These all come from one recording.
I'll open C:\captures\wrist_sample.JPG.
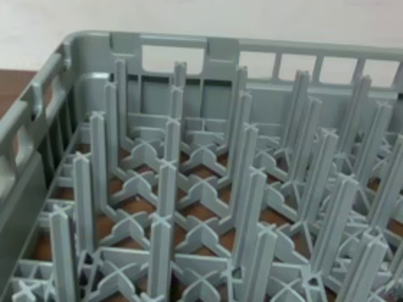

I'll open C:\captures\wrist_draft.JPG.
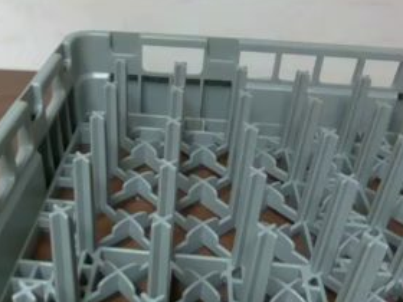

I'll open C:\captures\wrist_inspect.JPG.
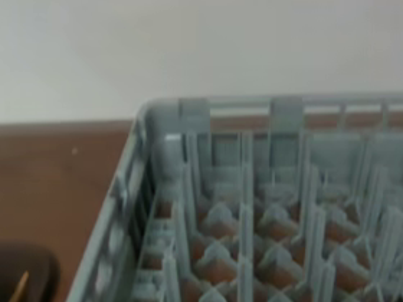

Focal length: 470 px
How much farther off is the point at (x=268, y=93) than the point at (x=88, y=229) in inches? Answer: 5.6 in
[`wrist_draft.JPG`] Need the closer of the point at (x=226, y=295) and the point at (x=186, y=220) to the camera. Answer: The point at (x=226, y=295)
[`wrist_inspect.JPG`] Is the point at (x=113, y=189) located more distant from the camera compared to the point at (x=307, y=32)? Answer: Nope
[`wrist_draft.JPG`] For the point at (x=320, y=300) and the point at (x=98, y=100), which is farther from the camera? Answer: The point at (x=98, y=100)
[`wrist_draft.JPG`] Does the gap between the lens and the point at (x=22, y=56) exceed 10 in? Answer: Yep
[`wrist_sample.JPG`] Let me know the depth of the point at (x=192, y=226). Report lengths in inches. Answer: 13.7 in
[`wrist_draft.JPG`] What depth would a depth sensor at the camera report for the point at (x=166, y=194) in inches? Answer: 13.7 in
